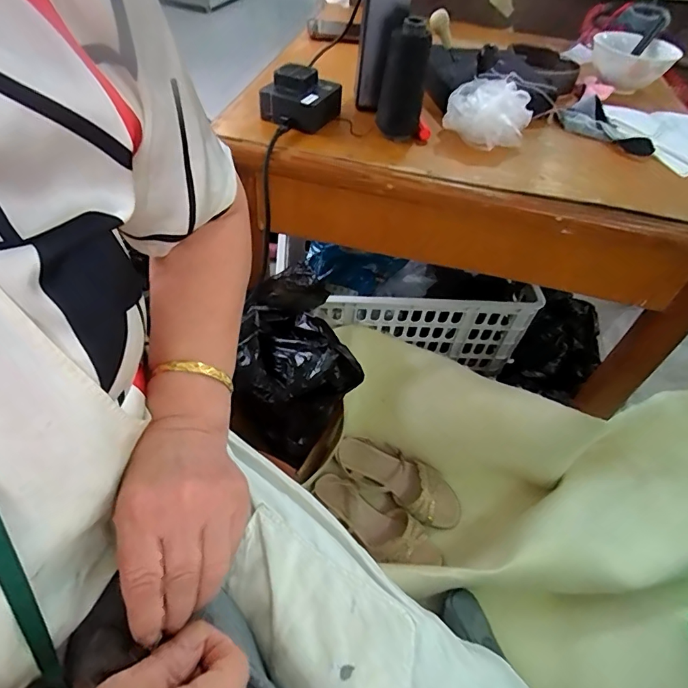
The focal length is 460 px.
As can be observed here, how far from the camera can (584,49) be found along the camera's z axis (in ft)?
2.691

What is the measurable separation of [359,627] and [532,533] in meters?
0.522

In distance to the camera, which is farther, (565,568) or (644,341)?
(565,568)

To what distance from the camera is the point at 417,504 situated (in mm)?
785

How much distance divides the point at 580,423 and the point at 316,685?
580 mm

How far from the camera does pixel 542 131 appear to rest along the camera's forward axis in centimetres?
59.8

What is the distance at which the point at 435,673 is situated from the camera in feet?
1.005

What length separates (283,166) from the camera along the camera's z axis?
497 millimetres

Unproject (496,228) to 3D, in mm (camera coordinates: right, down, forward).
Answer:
(168, -128, 507)

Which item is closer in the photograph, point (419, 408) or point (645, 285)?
point (645, 285)

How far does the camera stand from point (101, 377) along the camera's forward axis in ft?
0.699

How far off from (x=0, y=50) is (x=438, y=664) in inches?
15.70

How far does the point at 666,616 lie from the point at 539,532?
244 millimetres

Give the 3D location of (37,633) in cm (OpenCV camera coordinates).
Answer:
(-15.2, 14.4, 22.7)

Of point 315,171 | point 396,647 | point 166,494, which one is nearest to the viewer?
point 166,494

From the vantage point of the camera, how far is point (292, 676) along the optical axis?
0.300m

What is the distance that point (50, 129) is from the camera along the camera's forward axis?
6.82 inches

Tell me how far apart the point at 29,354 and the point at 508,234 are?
0.467m

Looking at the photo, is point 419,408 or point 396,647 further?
point 419,408

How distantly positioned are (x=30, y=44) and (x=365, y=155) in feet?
1.231

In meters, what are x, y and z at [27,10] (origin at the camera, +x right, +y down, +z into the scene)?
(-0.111, -0.117, 0.161)

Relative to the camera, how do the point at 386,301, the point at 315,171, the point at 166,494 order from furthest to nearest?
the point at 386,301 > the point at 315,171 > the point at 166,494

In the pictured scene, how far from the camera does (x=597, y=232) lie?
0.477m
